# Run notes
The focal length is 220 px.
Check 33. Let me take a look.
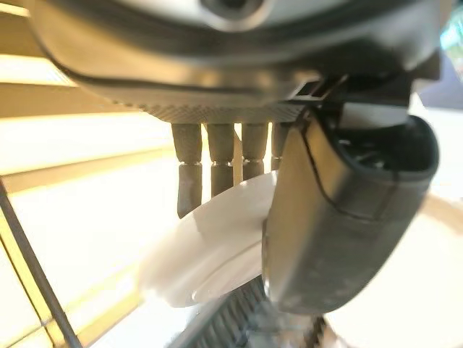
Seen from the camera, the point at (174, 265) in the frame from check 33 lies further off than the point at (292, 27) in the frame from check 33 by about 58 millimetres.
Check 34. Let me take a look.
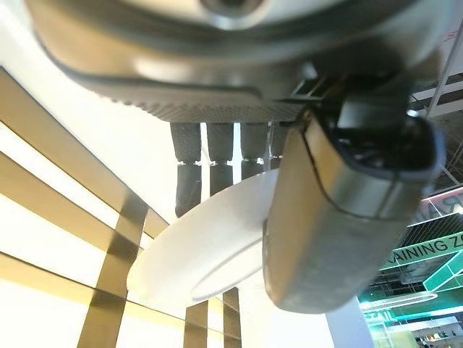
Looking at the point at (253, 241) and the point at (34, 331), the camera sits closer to the point at (253, 241).
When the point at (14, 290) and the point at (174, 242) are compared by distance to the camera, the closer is the point at (174, 242).
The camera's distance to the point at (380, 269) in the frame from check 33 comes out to 64 millimetres.
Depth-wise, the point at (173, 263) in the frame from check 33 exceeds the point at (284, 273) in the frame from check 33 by 22 millimetres.
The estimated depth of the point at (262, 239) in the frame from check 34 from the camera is 75 millimetres.
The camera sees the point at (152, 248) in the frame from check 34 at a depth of 85 millimetres.
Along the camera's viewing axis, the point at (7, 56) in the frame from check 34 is 113 millimetres out.
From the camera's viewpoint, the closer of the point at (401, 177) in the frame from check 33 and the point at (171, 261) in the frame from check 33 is the point at (401, 177) in the frame from check 33.
